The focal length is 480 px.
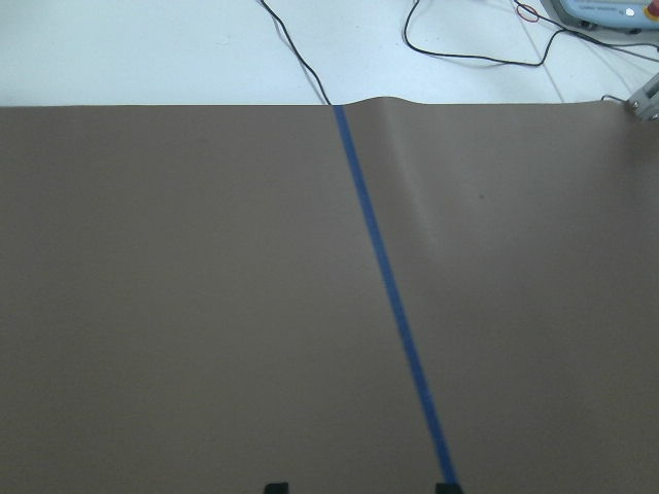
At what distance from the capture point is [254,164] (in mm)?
425

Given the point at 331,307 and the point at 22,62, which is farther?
the point at 22,62

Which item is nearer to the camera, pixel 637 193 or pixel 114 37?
pixel 637 193

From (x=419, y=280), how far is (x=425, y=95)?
0.353 m

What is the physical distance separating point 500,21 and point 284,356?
691 millimetres

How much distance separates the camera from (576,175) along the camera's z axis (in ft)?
1.669

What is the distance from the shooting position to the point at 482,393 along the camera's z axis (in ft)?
1.237

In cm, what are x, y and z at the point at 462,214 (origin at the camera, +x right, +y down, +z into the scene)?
(12.5, -3.3, 45.1)

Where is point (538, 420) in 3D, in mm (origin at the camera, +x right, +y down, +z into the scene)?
(164, 135, 377)

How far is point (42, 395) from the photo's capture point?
31.0 centimetres

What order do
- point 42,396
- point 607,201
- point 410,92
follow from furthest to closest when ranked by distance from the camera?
1. point 410,92
2. point 607,201
3. point 42,396

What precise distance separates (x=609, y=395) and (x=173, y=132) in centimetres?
43.4

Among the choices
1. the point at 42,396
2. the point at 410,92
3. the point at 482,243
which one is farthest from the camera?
the point at 410,92

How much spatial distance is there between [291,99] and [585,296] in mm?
396

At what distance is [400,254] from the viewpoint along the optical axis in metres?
0.417

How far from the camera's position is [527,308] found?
1.382ft

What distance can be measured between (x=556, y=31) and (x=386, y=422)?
0.747 metres

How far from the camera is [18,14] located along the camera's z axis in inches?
21.54

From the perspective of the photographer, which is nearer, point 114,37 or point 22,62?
point 22,62

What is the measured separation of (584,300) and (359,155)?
246 mm

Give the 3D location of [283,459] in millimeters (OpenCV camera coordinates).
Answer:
(-31, 142, 325)

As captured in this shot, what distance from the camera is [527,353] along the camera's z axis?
1.317ft

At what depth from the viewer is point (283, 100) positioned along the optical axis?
23.26 inches
